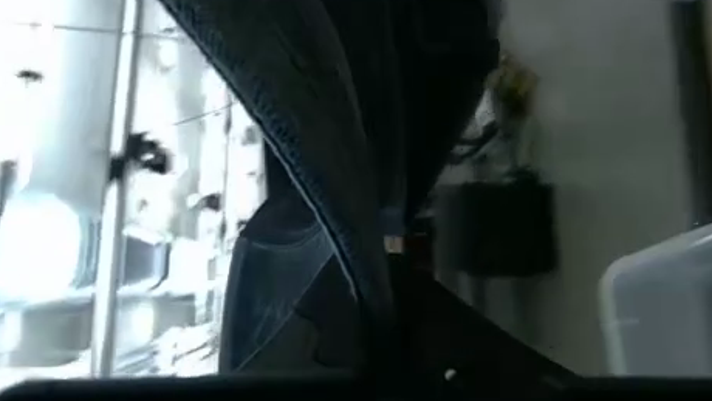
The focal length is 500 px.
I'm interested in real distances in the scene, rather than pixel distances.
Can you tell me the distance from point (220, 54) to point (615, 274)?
0.448 m

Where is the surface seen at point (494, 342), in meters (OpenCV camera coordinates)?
(0.018, 0.019, 0.069)

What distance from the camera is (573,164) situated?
257.1 centimetres

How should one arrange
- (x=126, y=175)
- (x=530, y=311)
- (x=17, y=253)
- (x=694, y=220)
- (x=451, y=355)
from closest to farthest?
(x=451, y=355), (x=694, y=220), (x=17, y=253), (x=126, y=175), (x=530, y=311)

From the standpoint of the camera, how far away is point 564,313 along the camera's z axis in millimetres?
2662

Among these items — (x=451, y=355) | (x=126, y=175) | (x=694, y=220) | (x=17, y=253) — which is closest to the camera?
(x=451, y=355)

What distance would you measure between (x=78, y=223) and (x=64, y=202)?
5.42 inches

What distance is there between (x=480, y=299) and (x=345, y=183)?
330.2 centimetres

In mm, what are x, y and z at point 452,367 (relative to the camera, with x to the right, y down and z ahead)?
(12, 21, 63)

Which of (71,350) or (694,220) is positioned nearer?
(694,220)

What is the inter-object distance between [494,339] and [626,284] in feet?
1.440

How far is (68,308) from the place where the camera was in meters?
2.880

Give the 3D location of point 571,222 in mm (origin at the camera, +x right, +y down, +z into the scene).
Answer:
(1090, 108, 2594)

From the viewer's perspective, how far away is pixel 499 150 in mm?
3449

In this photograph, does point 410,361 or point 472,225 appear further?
point 472,225

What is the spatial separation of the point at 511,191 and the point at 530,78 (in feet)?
2.509

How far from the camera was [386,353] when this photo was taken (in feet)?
0.273

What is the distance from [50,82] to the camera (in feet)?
9.591

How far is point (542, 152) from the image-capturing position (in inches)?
115.21

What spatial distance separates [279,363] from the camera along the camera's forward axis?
6.2 centimetres

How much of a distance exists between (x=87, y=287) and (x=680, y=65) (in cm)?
291.8

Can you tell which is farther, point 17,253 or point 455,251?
point 455,251

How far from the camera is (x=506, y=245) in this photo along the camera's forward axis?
8.959ft
